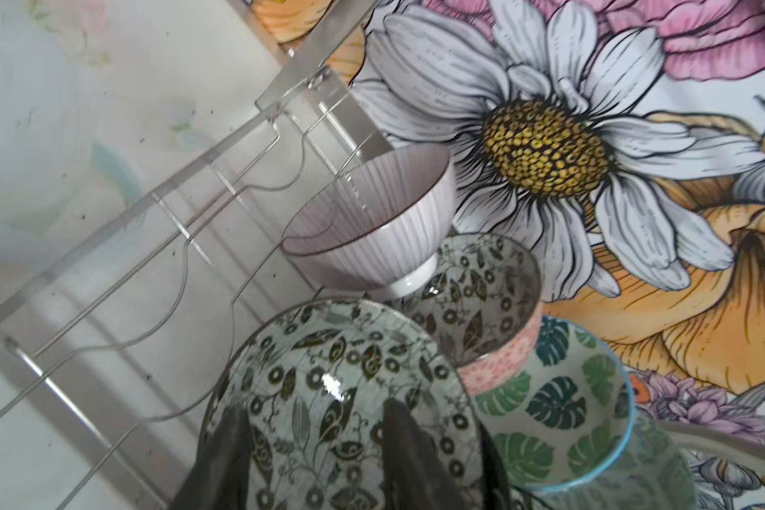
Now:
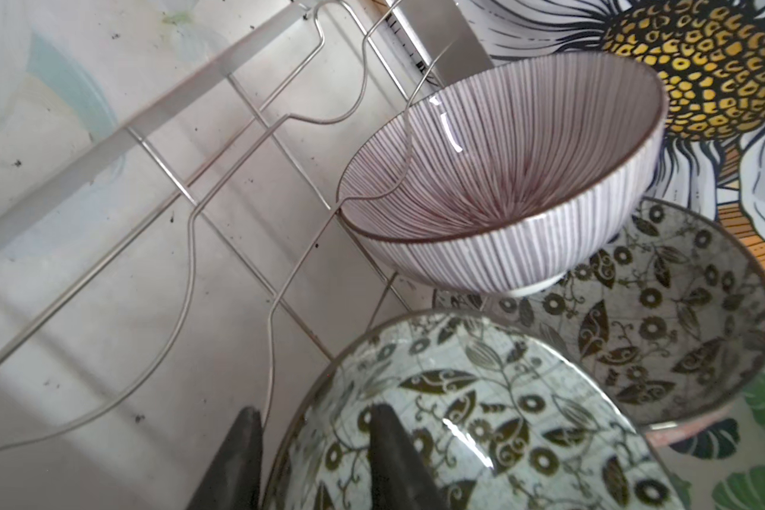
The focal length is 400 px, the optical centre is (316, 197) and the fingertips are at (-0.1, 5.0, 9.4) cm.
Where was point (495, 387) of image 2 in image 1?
[354, 332]
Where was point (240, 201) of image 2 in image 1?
[219, 243]
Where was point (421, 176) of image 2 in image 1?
[344, 223]
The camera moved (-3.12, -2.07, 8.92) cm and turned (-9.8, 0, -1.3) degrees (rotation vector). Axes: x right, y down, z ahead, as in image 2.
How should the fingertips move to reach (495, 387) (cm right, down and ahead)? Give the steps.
In image 1: (354, 332)
Lens distortion: small
Corrected for the turn = (354, 332) rotated by (9.8, 0, 1.3) degrees = (350, 260)
Parallax in x = 350 - 495 = -145 px
Pixels from centre = 350 - 316 = 34 px
Depth = (focal length × move right - pixels from centre × move ahead) / parallax = (400 × (-3.12) - 34 × 8.92) / (-145) = (-1248 - 303.28) / (-145) = -1551.28 / (-145) = 10.7 cm
Right of the camera ≈ 4.8 cm
Down from the camera ≈ 4.7 cm
Offset = (right, down, depth) - fingertips = (4.8, 4.7, 10.7) - (-0.1, 5.0, 9.4) = (4.9, -0.3, 1.3) cm
If I closed now, would that point be between the fingertips? maybe
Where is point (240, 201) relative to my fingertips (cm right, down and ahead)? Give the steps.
In image 1: (219, 243)
Lens distortion: small, but non-square pixels can throw off triangulation
Estimated depth ≈ 18.0 cm
Right of the camera = (x - centre x) × depth / focal length = (240 - 316) × 18.0 / 400 = -3.4 cm
Down from the camera = (y - centre y) × depth / focal length = (201 - 197) × 18.0 / 400 = 0.2 cm
Offset = (right, down, depth) - fingertips = (-3.4, 0.2, 18.0) - (-0.1, 5.0, 9.4) = (-3.3, -4.8, 8.6) cm
If I closed now, would that point be between the fingertips? no
